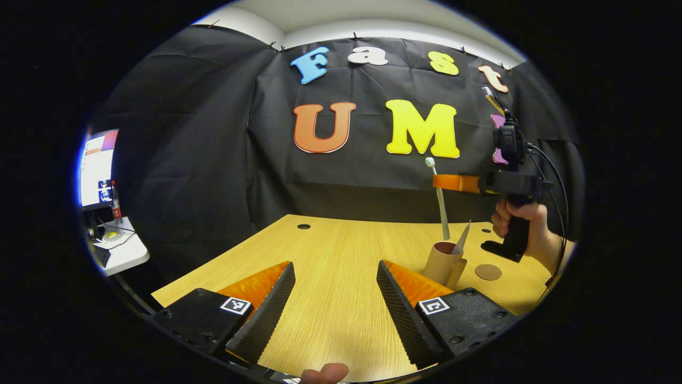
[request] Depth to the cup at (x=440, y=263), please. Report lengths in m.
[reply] I'd say 0.271 m.
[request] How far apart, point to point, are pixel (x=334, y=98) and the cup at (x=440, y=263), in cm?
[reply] That's roughly 86.1 cm.
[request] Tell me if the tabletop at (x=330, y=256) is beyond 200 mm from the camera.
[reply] Yes.
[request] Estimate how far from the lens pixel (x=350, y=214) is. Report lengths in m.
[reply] Pixel (x=350, y=214) sits about 0.763 m away.
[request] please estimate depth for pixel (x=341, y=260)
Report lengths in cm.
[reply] The camera is 40.4 cm from pixel (x=341, y=260).
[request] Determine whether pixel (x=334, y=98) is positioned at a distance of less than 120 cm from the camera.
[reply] Yes.
